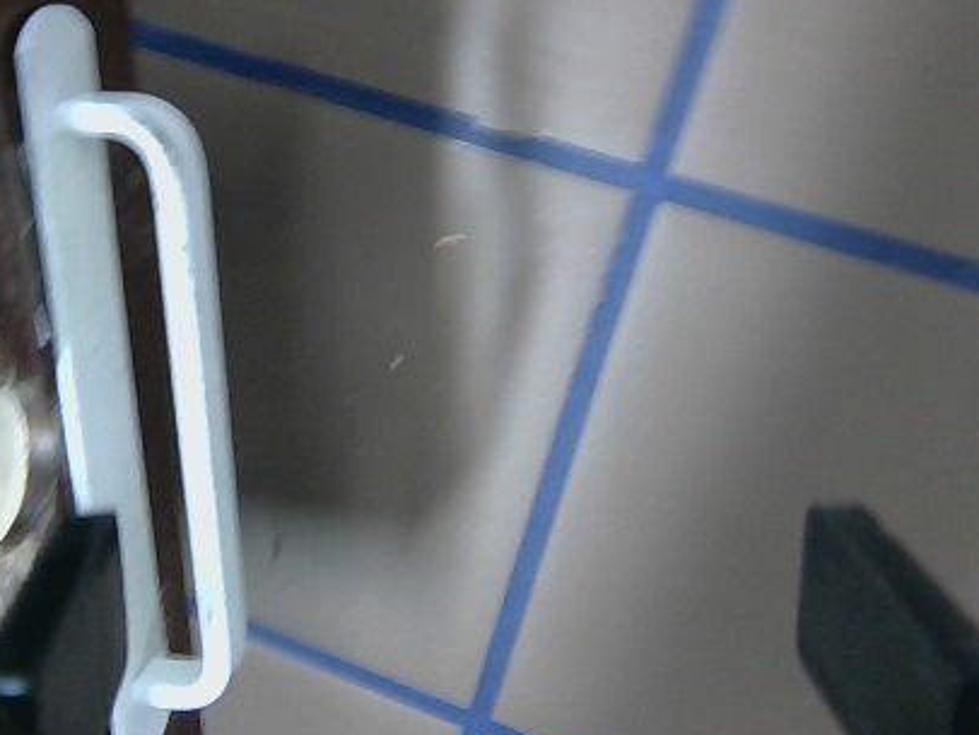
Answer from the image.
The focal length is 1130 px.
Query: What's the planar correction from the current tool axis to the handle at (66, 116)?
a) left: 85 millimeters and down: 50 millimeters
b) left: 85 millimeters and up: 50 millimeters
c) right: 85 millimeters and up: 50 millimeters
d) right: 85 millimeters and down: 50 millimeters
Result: b)
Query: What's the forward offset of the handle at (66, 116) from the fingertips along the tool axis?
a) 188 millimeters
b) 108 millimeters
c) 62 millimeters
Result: b)
